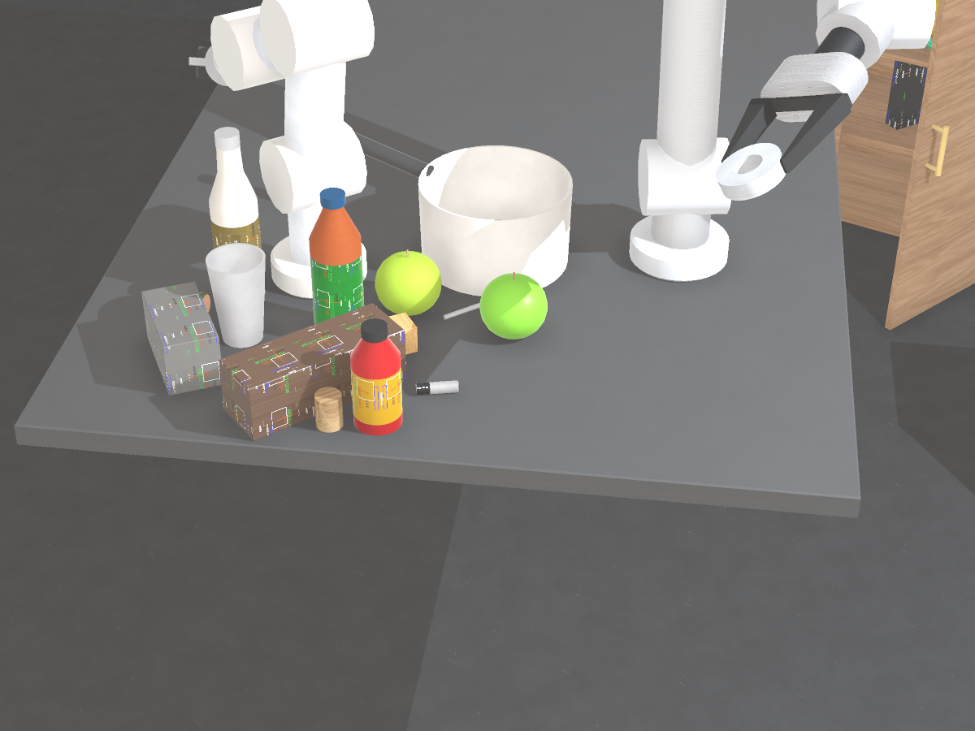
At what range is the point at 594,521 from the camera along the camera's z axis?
3059 millimetres

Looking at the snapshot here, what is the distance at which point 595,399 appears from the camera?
2013mm

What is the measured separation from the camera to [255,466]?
318.5 cm

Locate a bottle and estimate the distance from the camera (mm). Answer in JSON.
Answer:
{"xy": [376, 381], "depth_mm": 1910}

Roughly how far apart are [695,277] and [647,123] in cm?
45.0

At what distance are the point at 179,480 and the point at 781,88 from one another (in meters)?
1.675

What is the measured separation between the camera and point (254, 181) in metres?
2.440

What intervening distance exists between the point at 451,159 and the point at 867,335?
154.0 cm

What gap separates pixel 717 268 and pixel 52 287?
1.916 meters

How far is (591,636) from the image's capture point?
282.1 centimetres

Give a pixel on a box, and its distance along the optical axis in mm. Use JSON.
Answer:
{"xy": [296, 372], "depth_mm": 1932}

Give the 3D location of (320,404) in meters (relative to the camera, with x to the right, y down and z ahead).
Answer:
(-0.190, 0.044, 1.936)

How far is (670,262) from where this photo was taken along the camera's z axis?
2.206 meters

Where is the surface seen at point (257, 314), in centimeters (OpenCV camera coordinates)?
(-28.0, -6.2, 207.9)

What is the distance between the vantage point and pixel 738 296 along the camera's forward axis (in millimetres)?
2196

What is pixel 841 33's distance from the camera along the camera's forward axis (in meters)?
1.846

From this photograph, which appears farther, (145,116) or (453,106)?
(145,116)

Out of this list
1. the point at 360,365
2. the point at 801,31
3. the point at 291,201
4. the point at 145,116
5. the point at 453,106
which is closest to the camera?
the point at 360,365
